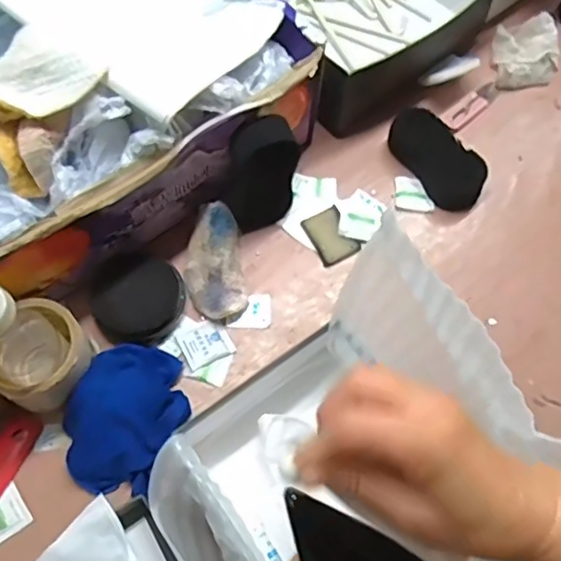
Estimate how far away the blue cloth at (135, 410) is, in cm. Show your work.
Edges: (132, 344), (133, 496)
Real size ≈ 14.3 cm
Size in the image = √((133 - 132)² + (496 - 344)²) = 152 px
Focal length ≈ 600 px
Depth = focal length · real size / size in the image = 600 · 14.3 / 152 = 56.4 cm
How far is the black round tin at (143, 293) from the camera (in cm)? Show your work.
Edges: (88, 298), (186, 298)
Real size ≈ 9.9 cm
Size in the image = 186 - 88 = 98 px
Depth = focal length · real size / size in the image = 600 · 9.9 / 98 = 60.6 cm
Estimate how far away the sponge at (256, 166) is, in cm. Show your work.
Edges: (268, 114), (253, 231)
Real size ≈ 12.4 cm
Size in the image = √((268 - 253)² + (231 - 114)²) = 118 px
Depth = focal length · real size / size in the image = 600 · 12.4 / 118 = 63.1 cm
